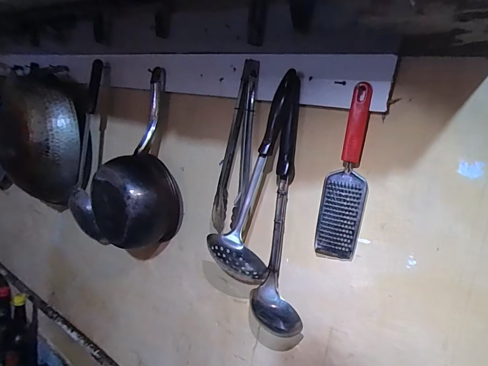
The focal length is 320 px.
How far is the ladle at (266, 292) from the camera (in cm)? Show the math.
Opposite edges: (294, 80), (296, 334)
Actual size: about 37.3 cm
Apparent size = sqrt((296 - 294)^2 + (334 - 80)^2) = 254 px
Distance from the camera = focal length * actual size / apparent size = 320 * 37.3 / 254 = 47.0 cm
